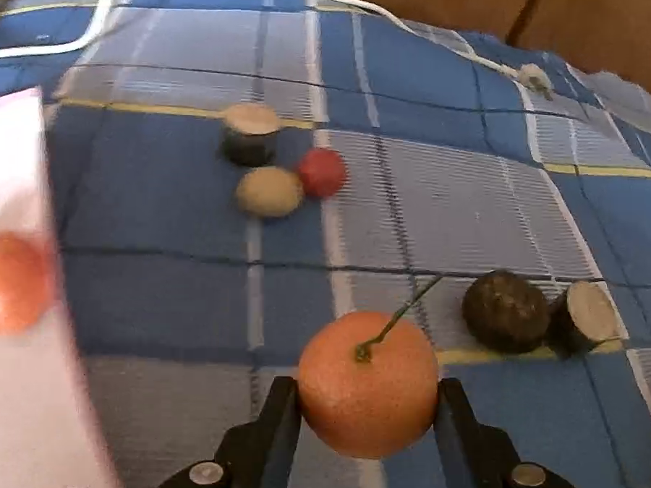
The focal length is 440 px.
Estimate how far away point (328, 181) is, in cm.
22.5
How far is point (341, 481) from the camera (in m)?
0.15
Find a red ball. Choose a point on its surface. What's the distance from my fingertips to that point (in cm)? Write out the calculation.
Where the fingertips would meet: pixel (363, 387), depth ≈ 13.1 cm
Red ball: pixel (322, 170), depth ≈ 22.4 cm
Forward = object depth - fingertip depth = 22.4 - 13.1 = 9.3 cm
Right of the fingertips ≈ -2.1 cm
Down from the fingertips ≈ -8.7 cm
Distance = sqrt(forward^2 + right^2 + down^2) = sqrt(9.3^2 + (-2.1)^2 + (-8.7)^2) = 12.9 cm
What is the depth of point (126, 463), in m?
0.13
